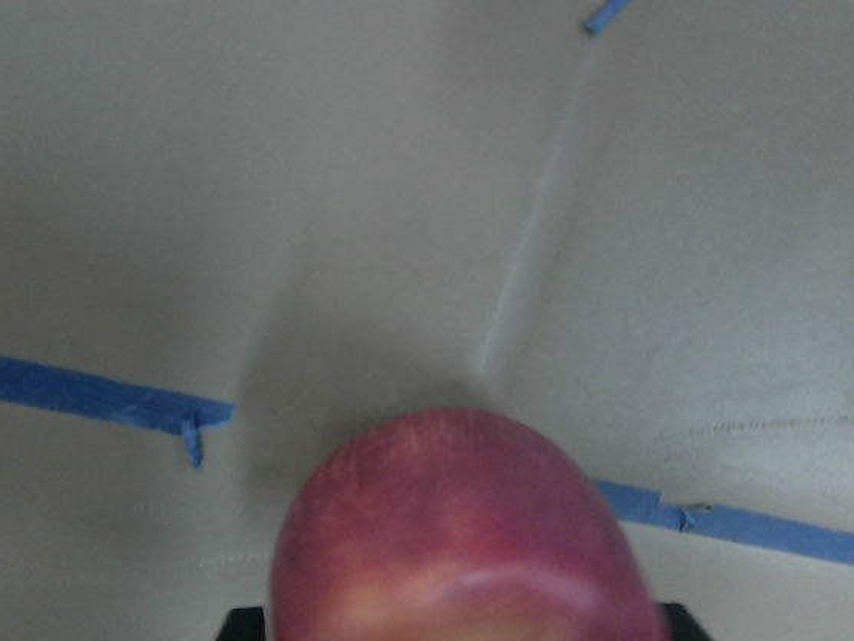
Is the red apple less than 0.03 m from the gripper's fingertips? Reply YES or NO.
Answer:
NO
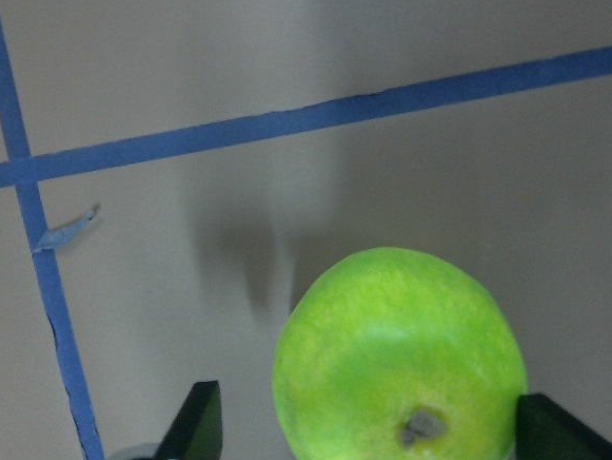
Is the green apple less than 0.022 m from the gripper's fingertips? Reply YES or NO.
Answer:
NO
